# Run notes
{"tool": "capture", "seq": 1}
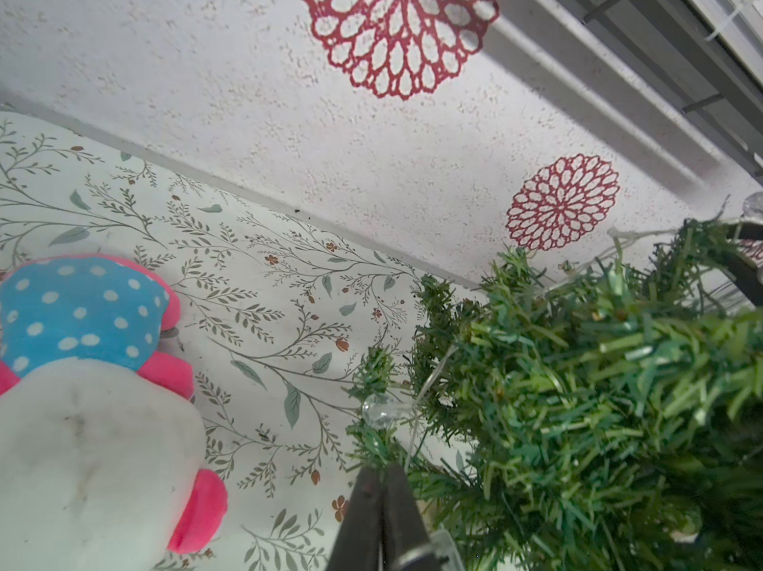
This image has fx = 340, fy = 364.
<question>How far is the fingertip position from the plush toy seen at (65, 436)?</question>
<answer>about 6.8 inches</answer>
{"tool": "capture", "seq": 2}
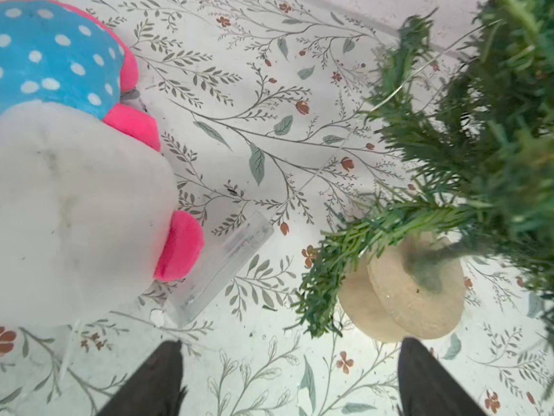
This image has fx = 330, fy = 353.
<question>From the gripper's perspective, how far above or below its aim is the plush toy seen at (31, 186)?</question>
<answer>up by 0.5 inches</answer>
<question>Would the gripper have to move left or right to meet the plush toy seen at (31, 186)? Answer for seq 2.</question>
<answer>left</answer>
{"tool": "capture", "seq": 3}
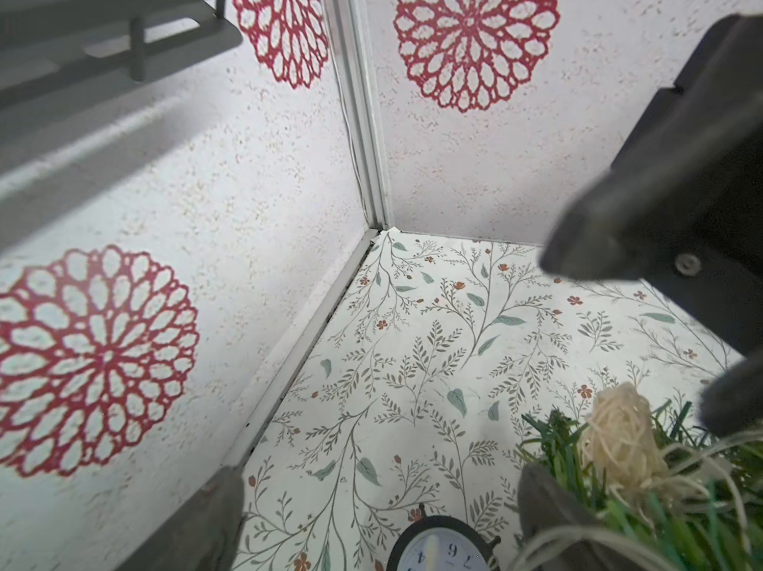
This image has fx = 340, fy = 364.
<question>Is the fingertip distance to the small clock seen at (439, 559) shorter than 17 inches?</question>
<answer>yes</answer>
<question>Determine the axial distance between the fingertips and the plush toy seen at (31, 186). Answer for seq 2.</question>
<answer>about 2.8 inches</answer>
